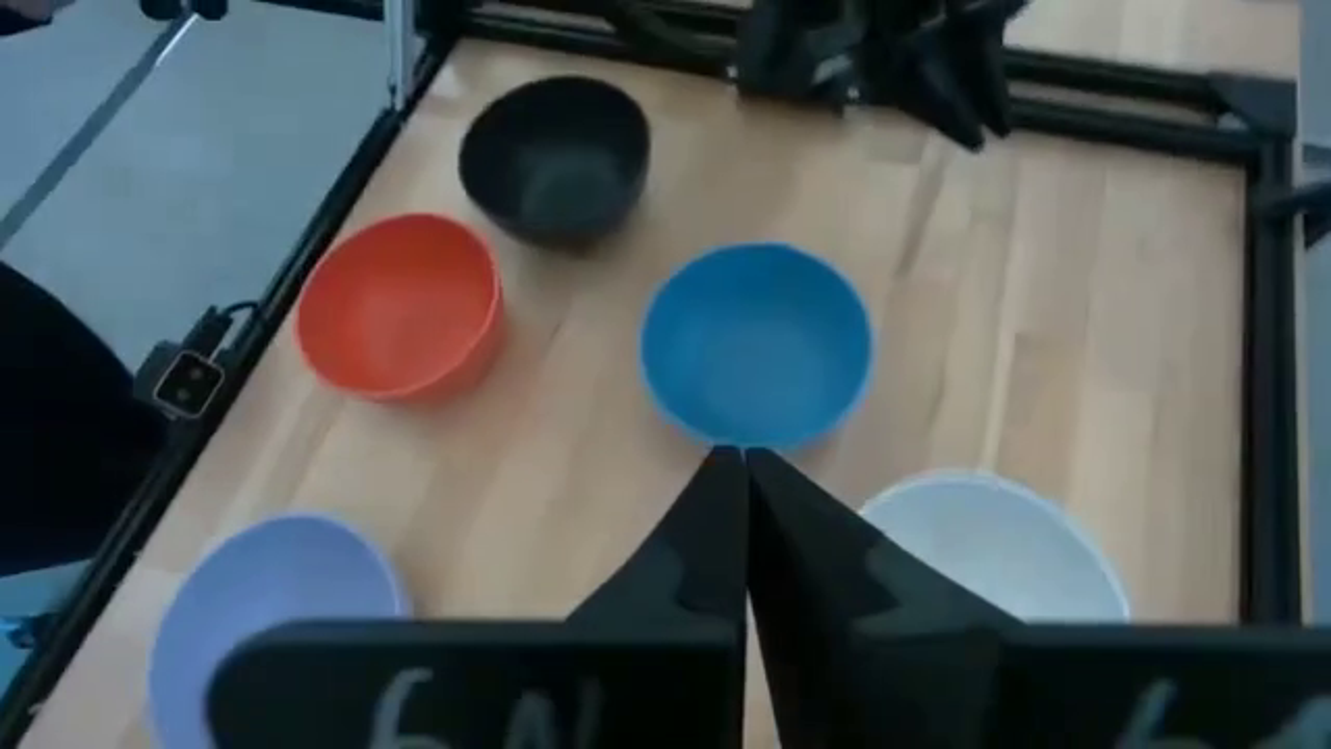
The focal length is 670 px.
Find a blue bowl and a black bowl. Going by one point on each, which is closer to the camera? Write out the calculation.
Blue bowl: pixel (755, 329), depth: about 48.7 cm
Black bowl: pixel (556, 144), depth: about 55.4 cm
Comparison: 48.7 < 55.4
Answer: blue bowl
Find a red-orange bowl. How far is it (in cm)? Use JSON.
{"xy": [400, 313], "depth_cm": 51.7}
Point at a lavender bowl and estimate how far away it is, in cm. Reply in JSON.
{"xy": [298, 569], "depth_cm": 42.6}
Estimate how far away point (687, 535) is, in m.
0.073
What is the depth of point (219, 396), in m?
0.513
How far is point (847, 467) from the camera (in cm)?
46.0
